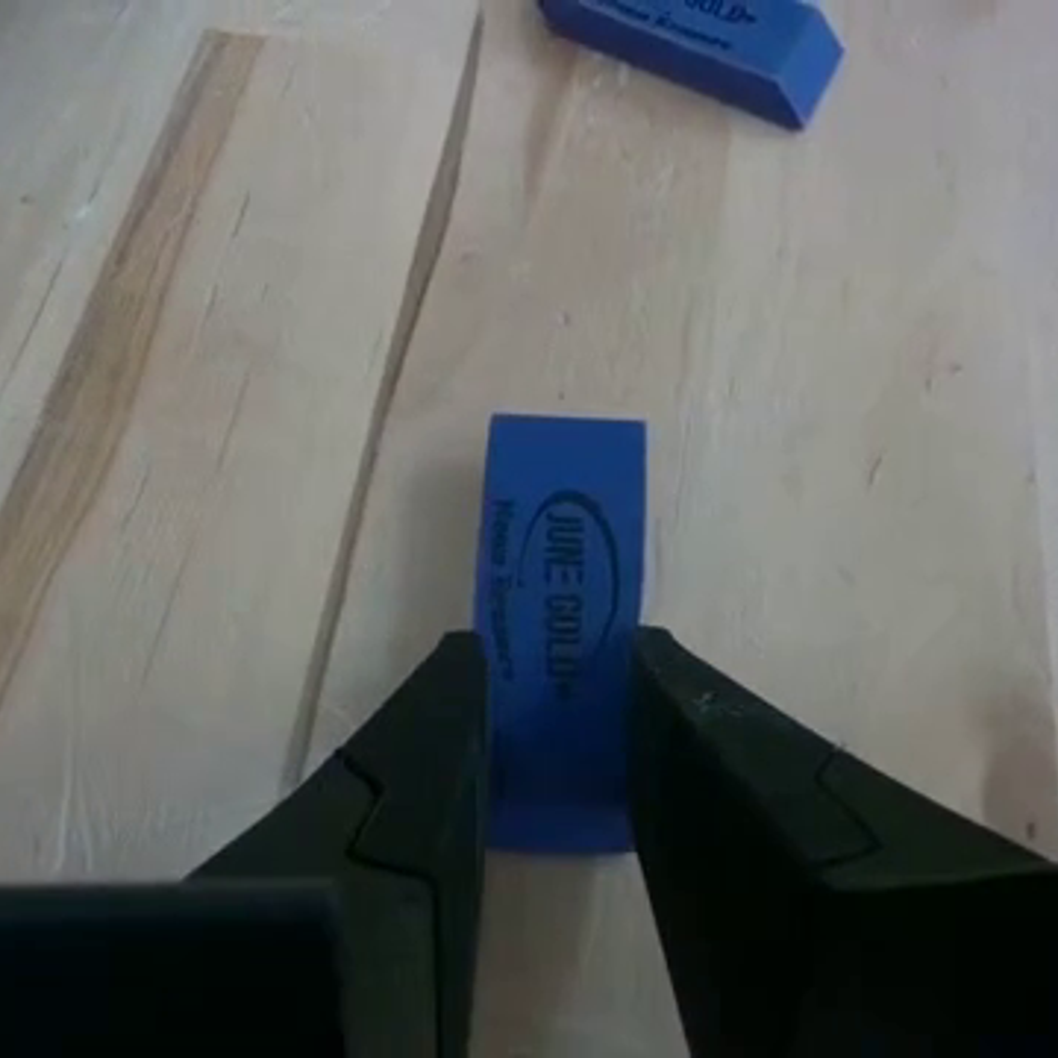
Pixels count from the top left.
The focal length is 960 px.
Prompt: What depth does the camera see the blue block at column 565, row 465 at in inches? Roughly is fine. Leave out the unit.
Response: 4

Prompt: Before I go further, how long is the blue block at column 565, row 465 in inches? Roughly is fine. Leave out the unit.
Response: 2

